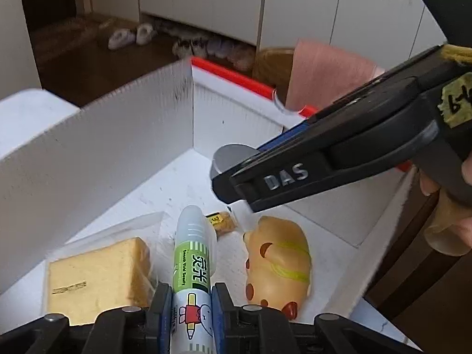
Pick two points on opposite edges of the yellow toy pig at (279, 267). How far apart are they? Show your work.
Actual size ≈ 4.7 cm
Edge pixels: (245, 267), (311, 267)
Size in the image = 311 - 245 = 66 px
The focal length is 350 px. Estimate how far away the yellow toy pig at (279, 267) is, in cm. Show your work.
Depth = focal length * actual size / size in the image = 350 * 4.7 / 66 = 24.9 cm
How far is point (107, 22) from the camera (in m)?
2.42
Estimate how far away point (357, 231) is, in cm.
27.5
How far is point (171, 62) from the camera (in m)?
2.08
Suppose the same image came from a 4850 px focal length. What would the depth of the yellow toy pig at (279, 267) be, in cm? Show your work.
Depth = focal length * actual size / size in the image = 4850 * 4.7 / 66 = 345.4 cm
